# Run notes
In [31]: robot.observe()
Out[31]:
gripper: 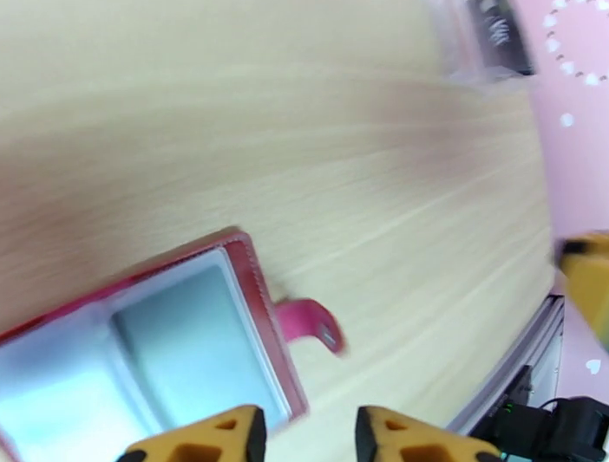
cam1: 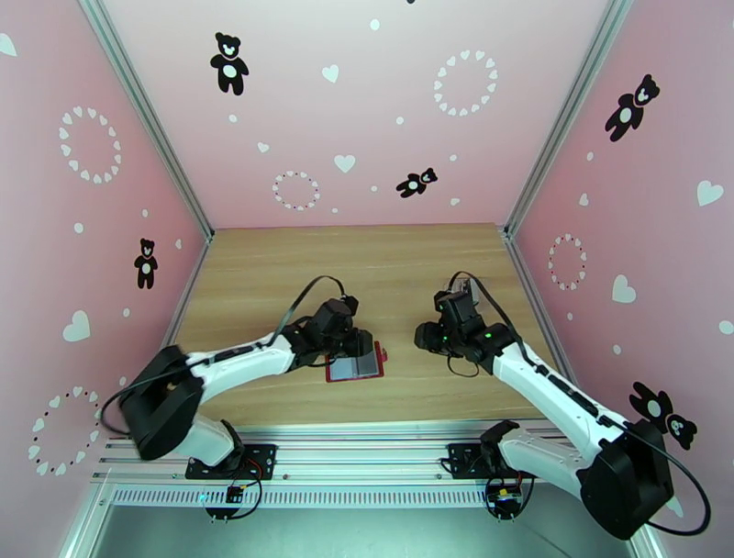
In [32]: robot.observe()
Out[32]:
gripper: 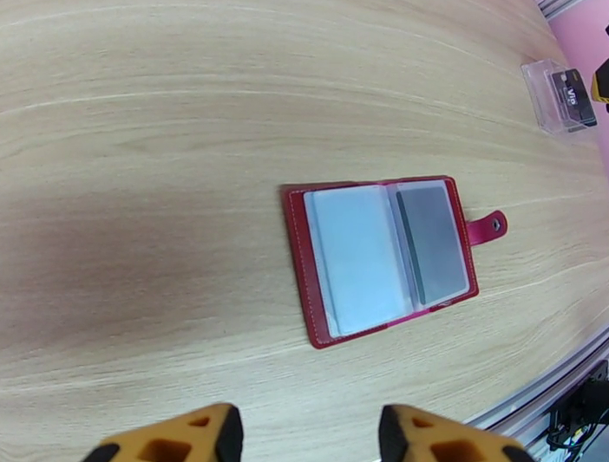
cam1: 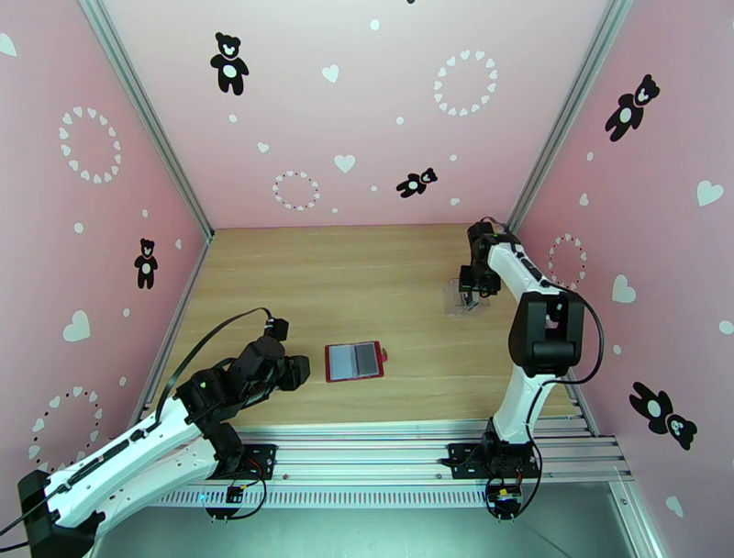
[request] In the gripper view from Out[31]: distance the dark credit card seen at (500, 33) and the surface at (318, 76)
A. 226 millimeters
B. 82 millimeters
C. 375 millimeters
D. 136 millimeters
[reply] A. 226 millimeters
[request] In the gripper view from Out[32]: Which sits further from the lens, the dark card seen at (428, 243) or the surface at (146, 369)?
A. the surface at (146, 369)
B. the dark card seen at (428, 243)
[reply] B. the dark card seen at (428, 243)
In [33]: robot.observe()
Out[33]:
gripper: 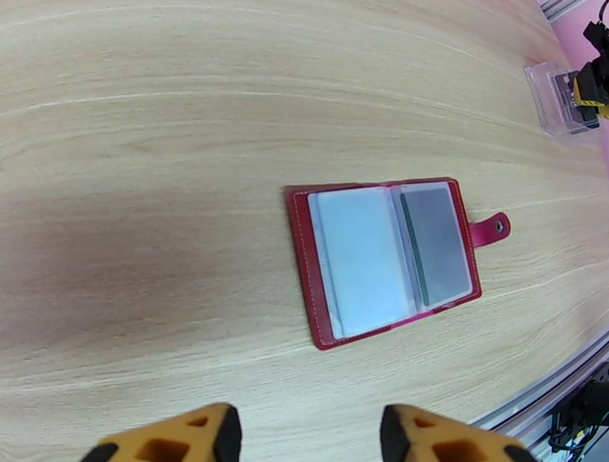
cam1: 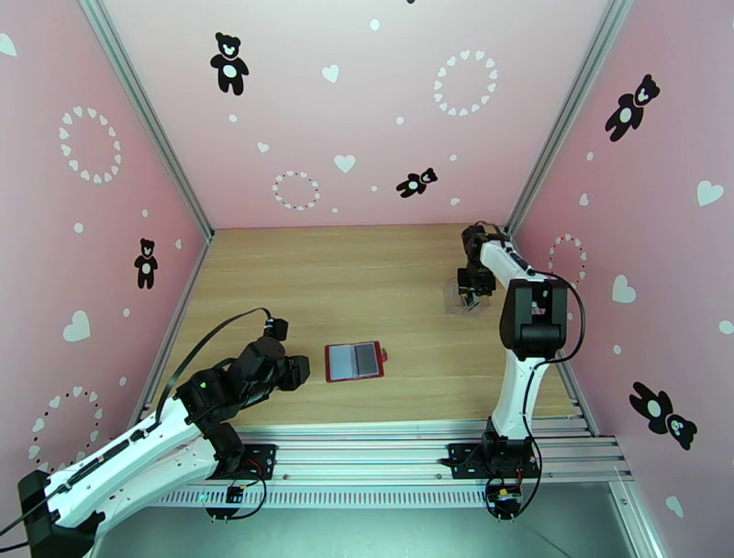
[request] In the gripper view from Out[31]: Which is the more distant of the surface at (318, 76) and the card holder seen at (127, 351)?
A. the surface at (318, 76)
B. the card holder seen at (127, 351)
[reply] A. the surface at (318, 76)
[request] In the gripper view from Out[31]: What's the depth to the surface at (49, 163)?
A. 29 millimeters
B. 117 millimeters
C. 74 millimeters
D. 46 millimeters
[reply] B. 117 millimeters
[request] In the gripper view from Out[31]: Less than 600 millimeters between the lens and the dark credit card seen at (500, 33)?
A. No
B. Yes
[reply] B. Yes
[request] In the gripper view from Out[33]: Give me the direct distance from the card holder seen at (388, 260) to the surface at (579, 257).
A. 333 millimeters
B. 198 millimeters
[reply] A. 333 millimeters
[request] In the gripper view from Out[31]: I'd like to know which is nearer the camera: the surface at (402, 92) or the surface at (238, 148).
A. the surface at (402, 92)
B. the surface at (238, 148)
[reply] B. the surface at (238, 148)
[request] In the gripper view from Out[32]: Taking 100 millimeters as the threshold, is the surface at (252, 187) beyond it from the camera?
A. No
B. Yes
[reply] B. Yes
